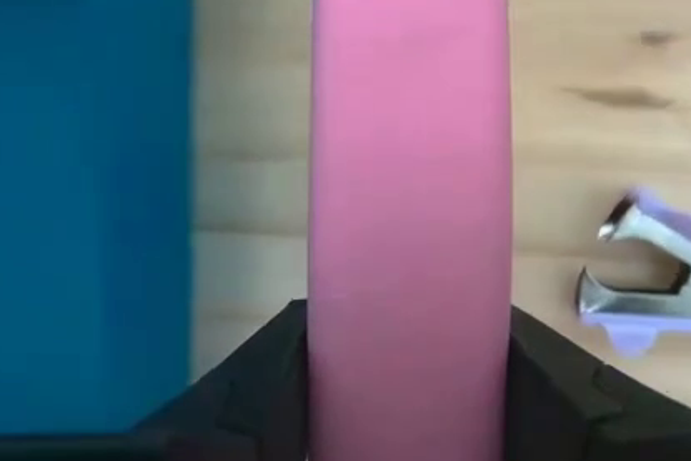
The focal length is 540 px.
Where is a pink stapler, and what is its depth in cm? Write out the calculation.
Position in the image: (410, 177)
Edges: (310, 226), (510, 226)
Apparent size = 510 - 310 = 200 px
True size ≈ 3.1 cm
Distance from the camera = focal length × true size / apparent size = 540 × 3.1 / 200 = 8.4 cm
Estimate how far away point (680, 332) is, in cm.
17.3
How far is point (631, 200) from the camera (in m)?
0.155
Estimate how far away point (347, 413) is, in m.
0.081
